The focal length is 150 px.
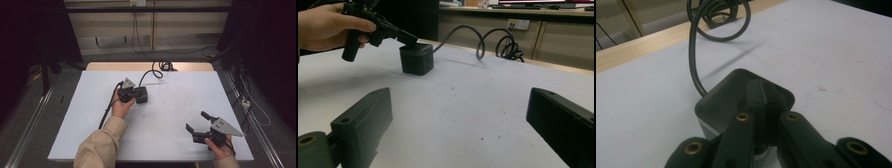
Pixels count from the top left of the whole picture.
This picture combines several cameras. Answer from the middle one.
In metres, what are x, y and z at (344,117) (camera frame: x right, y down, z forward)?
(-0.040, 0.014, 0.060)

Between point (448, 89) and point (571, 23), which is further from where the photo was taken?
point (571, 23)

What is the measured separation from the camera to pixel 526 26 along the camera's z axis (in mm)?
1289

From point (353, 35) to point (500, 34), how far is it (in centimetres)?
138.1

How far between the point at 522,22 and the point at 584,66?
1.951ft

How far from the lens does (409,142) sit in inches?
7.14

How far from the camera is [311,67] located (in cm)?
37.8

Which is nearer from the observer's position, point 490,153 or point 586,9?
point 490,153

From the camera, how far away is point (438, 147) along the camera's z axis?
0.575 feet

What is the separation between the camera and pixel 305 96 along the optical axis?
0.27m

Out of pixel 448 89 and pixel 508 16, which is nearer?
pixel 448 89

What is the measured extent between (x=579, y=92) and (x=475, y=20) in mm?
1396

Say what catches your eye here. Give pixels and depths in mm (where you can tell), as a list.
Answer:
- black cube-shaped power block (416,60): 319 mm
- wall socket (518,23): 1304 mm
- thick black cable (463,27)

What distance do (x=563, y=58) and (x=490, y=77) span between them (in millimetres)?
1295

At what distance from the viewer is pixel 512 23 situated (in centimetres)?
132.7

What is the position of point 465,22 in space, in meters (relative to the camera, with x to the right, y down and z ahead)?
(0.202, -0.642, 1.579)

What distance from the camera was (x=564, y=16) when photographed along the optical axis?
1143mm

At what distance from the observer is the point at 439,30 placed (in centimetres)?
181.4
